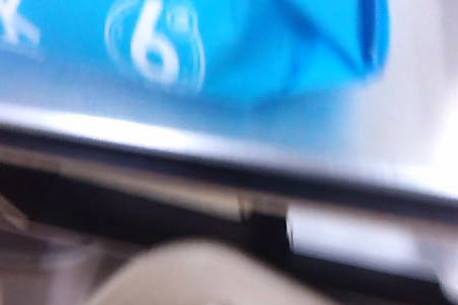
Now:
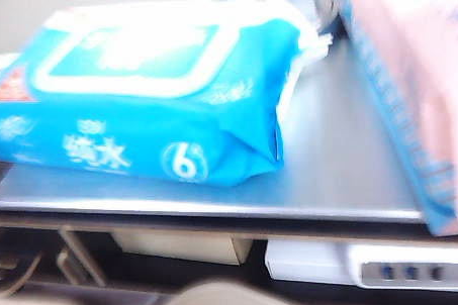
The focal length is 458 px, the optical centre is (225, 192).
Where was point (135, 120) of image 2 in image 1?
out of view
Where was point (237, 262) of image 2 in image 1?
[239, 219]
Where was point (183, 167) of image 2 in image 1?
[153, 56]
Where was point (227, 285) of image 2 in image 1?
[224, 256]
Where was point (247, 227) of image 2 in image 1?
[274, 193]
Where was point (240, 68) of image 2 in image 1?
out of view
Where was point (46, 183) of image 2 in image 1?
out of view
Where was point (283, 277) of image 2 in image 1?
[310, 250]
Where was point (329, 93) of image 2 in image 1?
out of view
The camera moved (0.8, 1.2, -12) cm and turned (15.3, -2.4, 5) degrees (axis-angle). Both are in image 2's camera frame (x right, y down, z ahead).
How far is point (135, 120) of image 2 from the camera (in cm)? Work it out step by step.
Same point in image 1: out of view, so can't triangulate
Depth: about 23.0 cm
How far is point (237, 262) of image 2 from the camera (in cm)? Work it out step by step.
Same point in image 1: (239, 219)
Lens distortion: small
Corrected for the turn = (239, 219) rotated by (-15.3, 2.4, -5) degrees = (268, 345)
Shift in y = 345 - 262 = 83 px
Pixels from centre = 345 - 192 = 153 px
Depth = (focal length * move down - pixels from centre * move ahead) / shift = (458 * 1.2 - 153 * (-12)) / 83 = (549.6 - (-1836)) / 83 = 2385.6 / 83 = 28.7 cm
